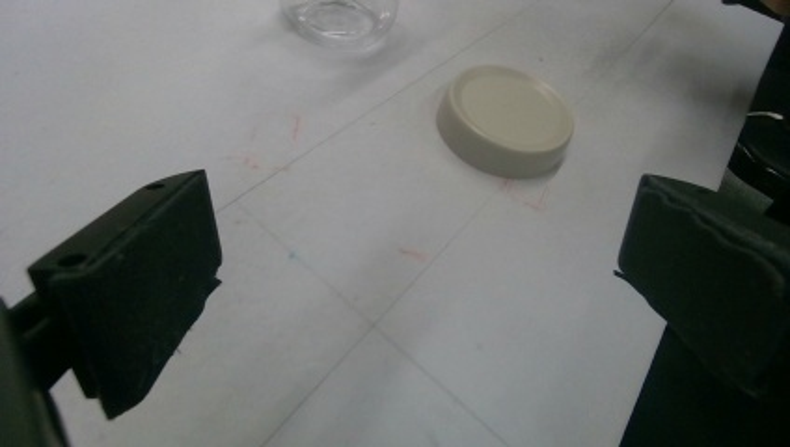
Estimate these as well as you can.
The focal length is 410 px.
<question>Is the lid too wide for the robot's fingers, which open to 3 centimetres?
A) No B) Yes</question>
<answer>B</answer>
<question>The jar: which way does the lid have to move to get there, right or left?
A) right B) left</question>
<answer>B</answer>
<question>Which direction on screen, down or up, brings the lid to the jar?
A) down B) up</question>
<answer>B</answer>
